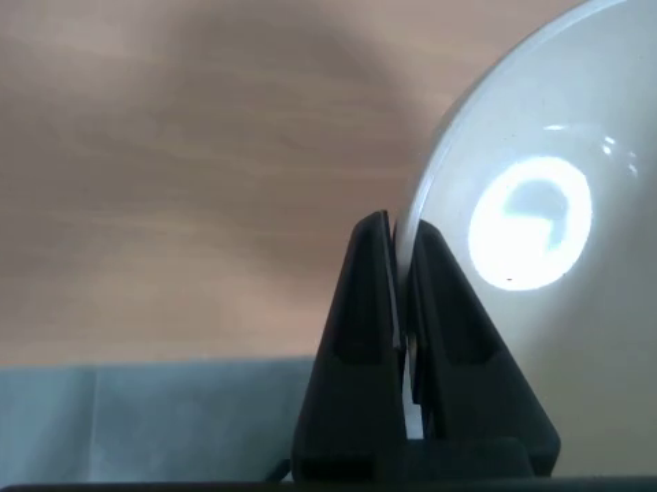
Q1. closest to cam between the spot at pixel 178,438 and the spot at pixel 252,59? Use a full sentence.
A1. Comparing the spot at pixel 178,438 with the spot at pixel 252,59, the nearer to the camera is the spot at pixel 252,59.

Q2. How far from the camera would you say the spot at pixel 293,170 is? Use a full sentence.
A2. Along the camera's viewing axis, the spot at pixel 293,170 is 25.3 centimeters out.

Q3. Give me the range from the camera to the spot at pixel 149,119. Tell me briefly.
A3. The depth of the spot at pixel 149,119 is 24.0 centimeters.

Q4. Is the spot at pixel 415,29 at a shallower depth than the spot at pixel 282,340? (yes/no)
A4. no

Q5. the depth at the spot at pixel 327,220? Use a full sentence.
A5. The range from the camera to the spot at pixel 327,220 is 25.3 centimeters.

